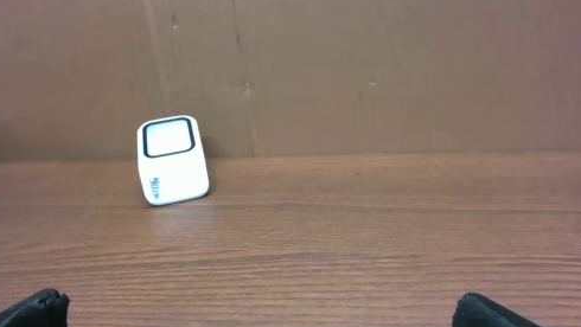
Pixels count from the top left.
distance the point at x=203, y=55 to the point at x=12, y=180 (centimetres) = 41.2
the point at x=164, y=316-to-point at x=12, y=180 depth gap (centimetres) = 31.5
z offset the point at x=280, y=128 from the point at x=163, y=239 (centimetres) = 18.5
camera-to-point at x=165, y=149 distance (centimetres) = 52.9
the point at x=203, y=55 depth estimate (centimetres) = 60.3
distance camera to the point at x=107, y=58 (centimetres) = 63.0
